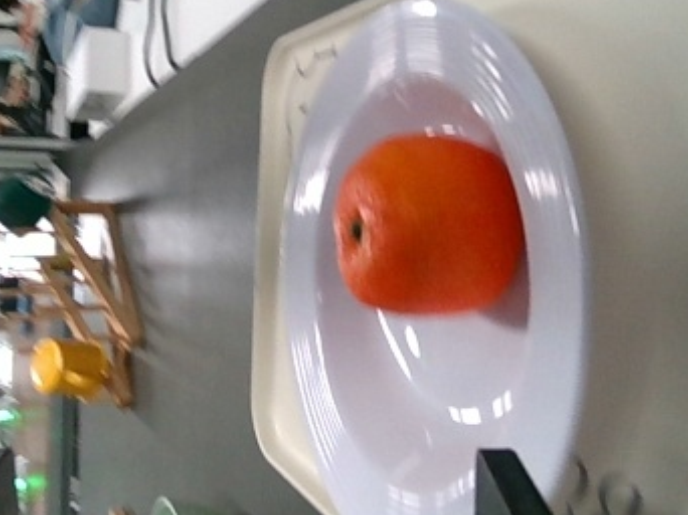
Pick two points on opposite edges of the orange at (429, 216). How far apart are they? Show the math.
Actual size ~ 6.6 cm
Edge pixels: (429, 133), (429, 314)
Size in pixels = 314 - 133 = 181 px
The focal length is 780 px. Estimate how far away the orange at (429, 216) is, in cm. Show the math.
Depth = focal length * actual size / size in pixels = 780 * 6.6 / 181 = 28.4 cm
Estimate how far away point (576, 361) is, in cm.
22.0
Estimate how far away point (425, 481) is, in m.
0.317
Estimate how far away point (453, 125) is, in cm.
32.1
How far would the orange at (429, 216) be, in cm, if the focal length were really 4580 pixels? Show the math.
Depth = focal length * actual size / size in pixels = 4580 * 6.6 / 181 = 167.0 cm
